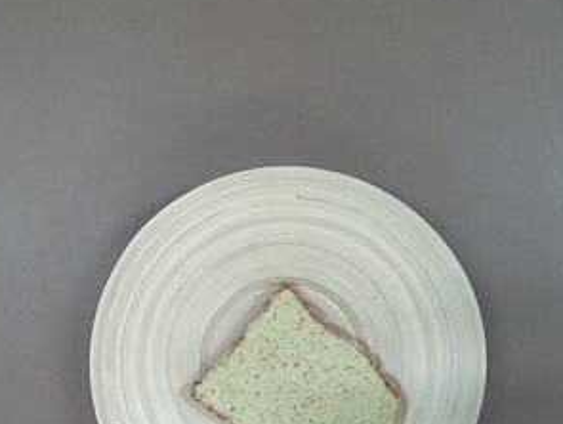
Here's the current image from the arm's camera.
Q: How far is the surface at <52, 386> from me, looking through this camera?
A: 58.5 centimetres
Q: What's the range from the camera to the surface at <161, 4>?
A: 61.2 centimetres
Q: Estimate, in the real 3D scene, the distance from the surface at <52, 386> to the surface at <281, 71>.
A: 31.8 centimetres
Q: Let me know the depth of the surface at <180, 216>.
A: 56.7 centimetres
Q: How far away from the viewer does the surface at <432, 148> sit?
A: 62.3 centimetres
